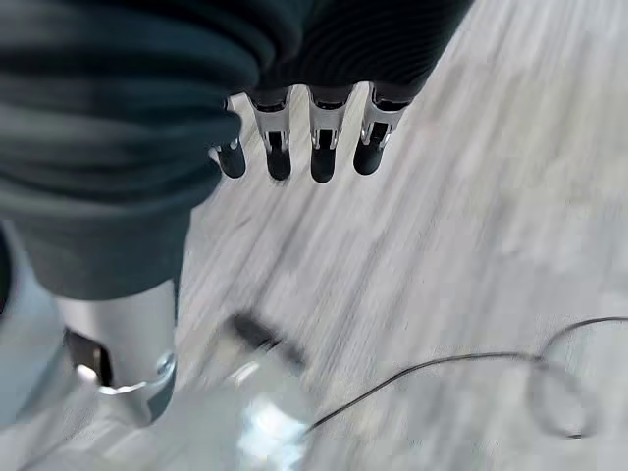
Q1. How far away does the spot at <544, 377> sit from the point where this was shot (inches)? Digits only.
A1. 23.6

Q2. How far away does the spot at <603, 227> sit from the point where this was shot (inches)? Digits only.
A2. 26.8

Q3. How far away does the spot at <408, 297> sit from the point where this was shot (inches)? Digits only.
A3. 26.0

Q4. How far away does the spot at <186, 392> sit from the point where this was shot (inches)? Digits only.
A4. 24.9

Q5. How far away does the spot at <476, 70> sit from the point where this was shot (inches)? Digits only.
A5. 32.6

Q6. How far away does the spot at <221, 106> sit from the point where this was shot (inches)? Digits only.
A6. 2.4

